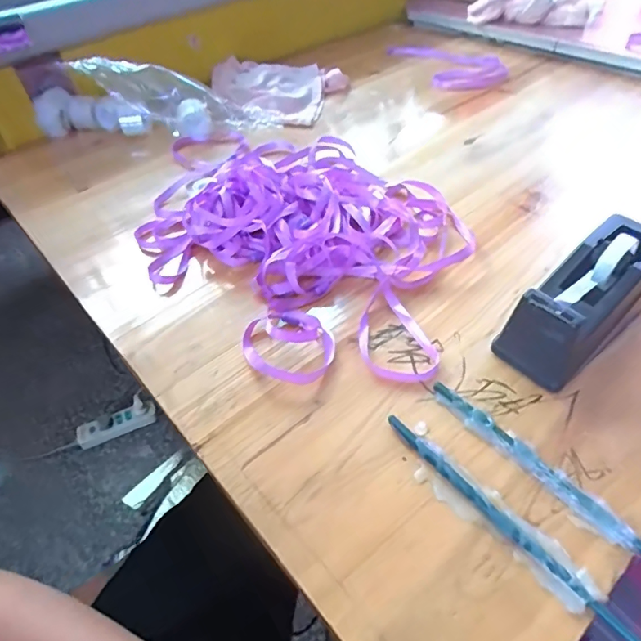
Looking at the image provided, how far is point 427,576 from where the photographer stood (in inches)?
11.00

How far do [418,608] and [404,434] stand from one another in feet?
0.35

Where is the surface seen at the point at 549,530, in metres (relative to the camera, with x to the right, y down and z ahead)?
(0.141, 0.129, 0.294)

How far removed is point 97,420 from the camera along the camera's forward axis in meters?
1.19

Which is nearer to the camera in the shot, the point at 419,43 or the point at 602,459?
the point at 602,459

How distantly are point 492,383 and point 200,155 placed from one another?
49.1 cm

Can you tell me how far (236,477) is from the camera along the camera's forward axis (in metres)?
0.33

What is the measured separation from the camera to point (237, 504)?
0.32 meters

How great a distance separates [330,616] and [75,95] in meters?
0.74

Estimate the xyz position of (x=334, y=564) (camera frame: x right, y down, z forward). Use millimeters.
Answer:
(9, 146, 285)

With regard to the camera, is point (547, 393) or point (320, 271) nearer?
point (547, 393)

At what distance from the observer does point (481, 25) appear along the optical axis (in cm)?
90.5

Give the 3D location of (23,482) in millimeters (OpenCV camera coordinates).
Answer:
(-710, 388, 1140)

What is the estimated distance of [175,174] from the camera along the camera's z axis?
61.0 centimetres

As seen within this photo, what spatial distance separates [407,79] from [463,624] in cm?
78.8

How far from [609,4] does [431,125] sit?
61.4 cm

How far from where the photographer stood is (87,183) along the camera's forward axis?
626 mm

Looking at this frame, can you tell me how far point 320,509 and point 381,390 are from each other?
104 millimetres

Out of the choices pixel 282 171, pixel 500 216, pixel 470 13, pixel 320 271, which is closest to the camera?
pixel 320 271

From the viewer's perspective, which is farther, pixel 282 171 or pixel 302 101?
pixel 302 101

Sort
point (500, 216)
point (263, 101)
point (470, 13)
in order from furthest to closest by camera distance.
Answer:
1. point (470, 13)
2. point (263, 101)
3. point (500, 216)

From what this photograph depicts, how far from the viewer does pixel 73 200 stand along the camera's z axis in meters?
0.60

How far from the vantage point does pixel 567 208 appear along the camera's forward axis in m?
0.52
